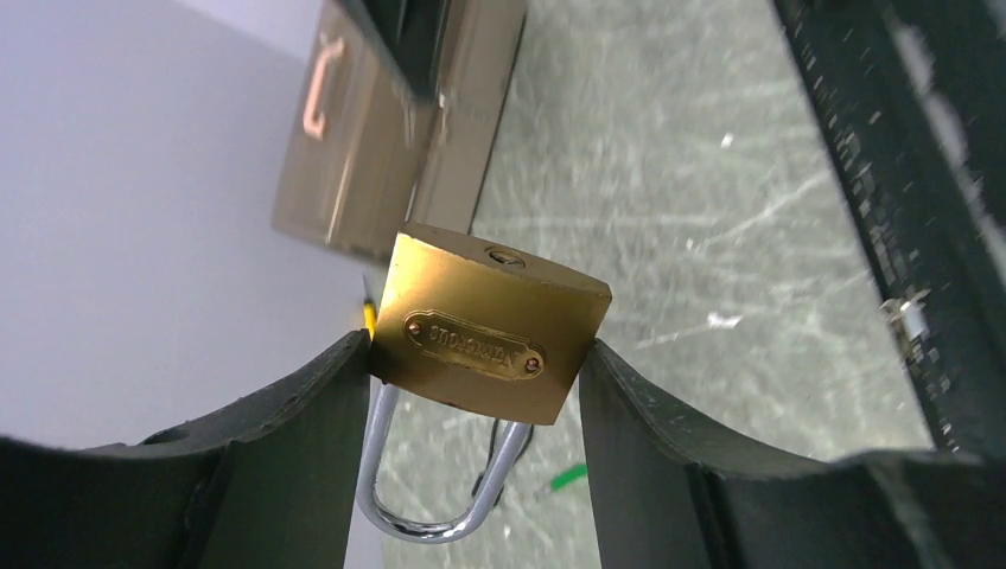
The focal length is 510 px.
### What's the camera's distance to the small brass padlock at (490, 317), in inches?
It's 5.2 inches away.

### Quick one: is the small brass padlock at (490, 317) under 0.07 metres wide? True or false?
true

